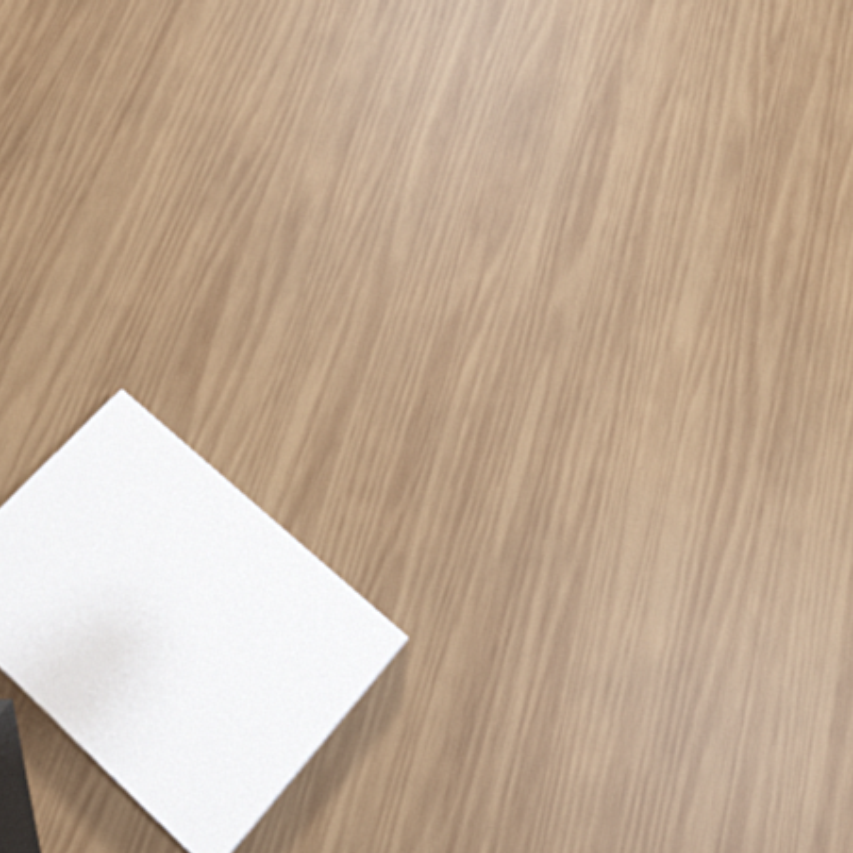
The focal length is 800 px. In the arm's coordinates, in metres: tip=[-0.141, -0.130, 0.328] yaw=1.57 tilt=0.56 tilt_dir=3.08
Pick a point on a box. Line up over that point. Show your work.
Box: at (167, 625)
Going straight down, the gripper lands at: (426, 698)
Offset right in the image ≈ -0.109 m
Offset up in the image ≈ 0.030 m
Image right, in the arm's axes = (cos(yaw), sin(yaw)) = (cos(1.57), sin(1.57)) = (0.001, 1.000)
Image up, in the arm's axes = (-sin(yaw), cos(yaw)) = (-1.000, 0.001)
Move = offset right * image right + offset up * image up = -0.109 * (0.001, 1.000) + 0.030 * (-1.000, 0.001) = (-0.030, -0.109) m
New position = tip + move = (-0.141, -0.130) + (-0.030, -0.109) = (-0.171, -0.239) m
Distance to move = sqrt((-0.030)^2 + (-0.109)^2) = 0.113 m
Lined up before the move (within 0.02 m)? 0.113 >= 0.02, so no
